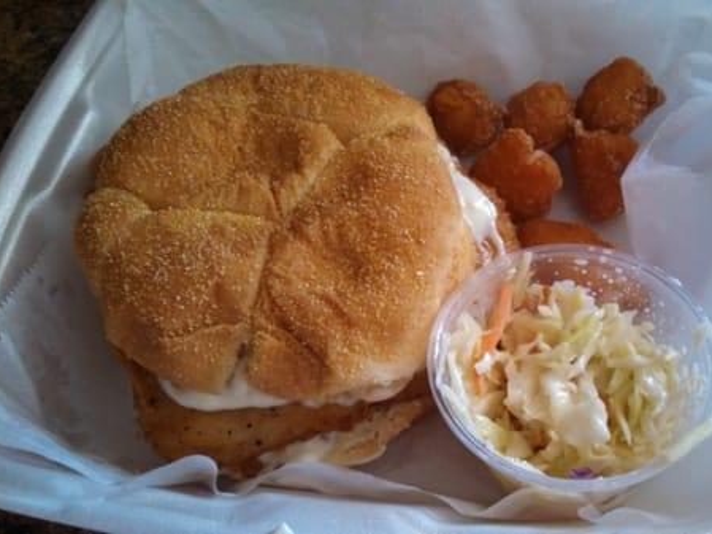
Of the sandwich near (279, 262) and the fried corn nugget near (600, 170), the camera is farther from the fried corn nugget.
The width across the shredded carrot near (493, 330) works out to 0.4 cm.
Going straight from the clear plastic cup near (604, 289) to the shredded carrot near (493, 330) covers 3.8 cm.
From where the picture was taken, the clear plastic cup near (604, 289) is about 42.5 cm away.
